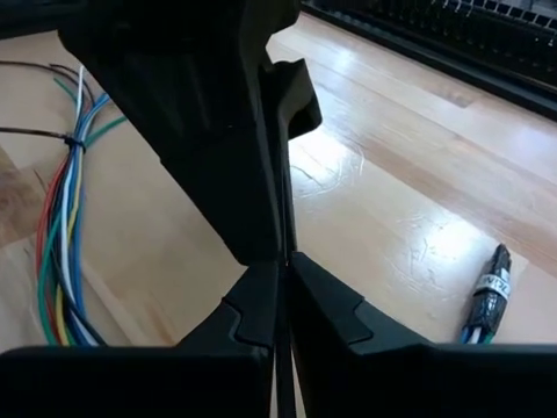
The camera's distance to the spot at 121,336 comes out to 0.15 meters.
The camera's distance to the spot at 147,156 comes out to 0.23 meters.
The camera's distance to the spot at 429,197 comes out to 0.24 meters.
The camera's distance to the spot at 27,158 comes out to 0.21 meters.
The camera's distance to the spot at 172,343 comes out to 0.15 meters.
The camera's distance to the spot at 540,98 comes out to 0.37 meters.
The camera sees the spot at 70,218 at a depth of 0.19 meters.
